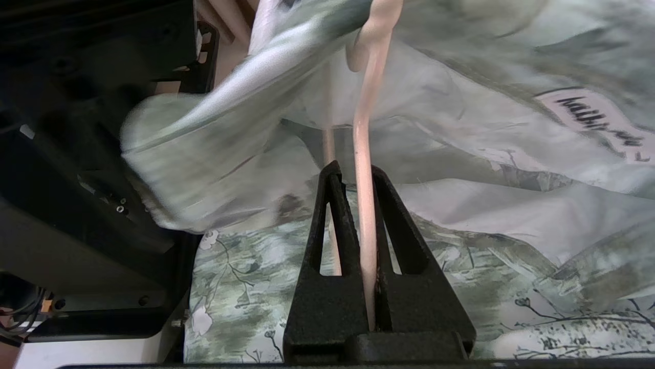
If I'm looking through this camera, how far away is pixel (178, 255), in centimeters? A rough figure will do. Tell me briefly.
From where the picture was taken, pixel (178, 255) is about 40 centimeters away.

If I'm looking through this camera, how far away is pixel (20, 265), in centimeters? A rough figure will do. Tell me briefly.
From where the picture was taken, pixel (20, 265) is about 28 centimeters away.

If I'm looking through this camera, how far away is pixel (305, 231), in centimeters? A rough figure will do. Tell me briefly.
From where the picture was taken, pixel (305, 231) is about 33 centimeters away.

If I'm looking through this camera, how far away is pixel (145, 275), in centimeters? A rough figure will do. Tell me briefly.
From where the picture was taken, pixel (145, 275) is about 33 centimeters away.

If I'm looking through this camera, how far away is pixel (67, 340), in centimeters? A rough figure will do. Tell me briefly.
From where the picture was taken, pixel (67, 340) is about 35 centimeters away.

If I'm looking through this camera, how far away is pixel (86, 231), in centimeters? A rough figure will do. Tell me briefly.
From where the picture was taken, pixel (86, 231) is about 25 centimeters away.

